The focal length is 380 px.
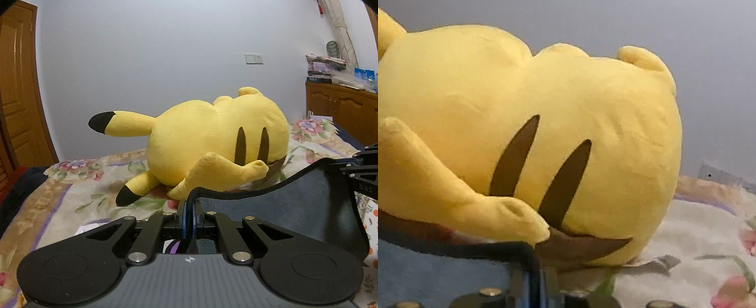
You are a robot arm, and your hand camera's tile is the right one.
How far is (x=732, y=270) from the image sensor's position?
491 mm

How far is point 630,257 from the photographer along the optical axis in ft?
1.362

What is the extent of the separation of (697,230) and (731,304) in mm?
160

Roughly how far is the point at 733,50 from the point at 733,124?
0.944 ft

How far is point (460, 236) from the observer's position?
39.9cm

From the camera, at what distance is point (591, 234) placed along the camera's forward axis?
37.3cm

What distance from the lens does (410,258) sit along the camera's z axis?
0.162 metres

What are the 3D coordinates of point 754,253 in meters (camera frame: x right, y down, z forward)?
(0.310, 0.154, 0.553)

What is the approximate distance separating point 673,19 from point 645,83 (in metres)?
1.074

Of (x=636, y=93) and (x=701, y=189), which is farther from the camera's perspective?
(x=701, y=189)

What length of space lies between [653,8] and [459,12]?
784 mm

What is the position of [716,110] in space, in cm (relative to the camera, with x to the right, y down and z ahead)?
(58.1, -17.5, 138.8)

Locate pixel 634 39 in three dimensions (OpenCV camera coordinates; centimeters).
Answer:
(25.8, -43.2, 138.0)

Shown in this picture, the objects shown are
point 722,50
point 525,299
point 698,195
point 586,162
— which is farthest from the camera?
point 722,50

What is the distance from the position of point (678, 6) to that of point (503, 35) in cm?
108.8

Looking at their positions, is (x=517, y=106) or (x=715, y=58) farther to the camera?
(x=715, y=58)

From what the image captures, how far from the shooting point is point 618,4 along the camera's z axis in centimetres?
135.2

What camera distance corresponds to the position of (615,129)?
0.362m

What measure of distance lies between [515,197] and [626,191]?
0.105m

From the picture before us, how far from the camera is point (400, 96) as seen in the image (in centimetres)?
37.3

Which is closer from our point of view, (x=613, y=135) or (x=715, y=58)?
(x=613, y=135)

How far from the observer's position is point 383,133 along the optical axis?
0.299 meters

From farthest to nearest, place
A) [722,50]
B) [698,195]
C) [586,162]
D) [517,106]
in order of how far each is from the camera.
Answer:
[722,50], [698,195], [517,106], [586,162]
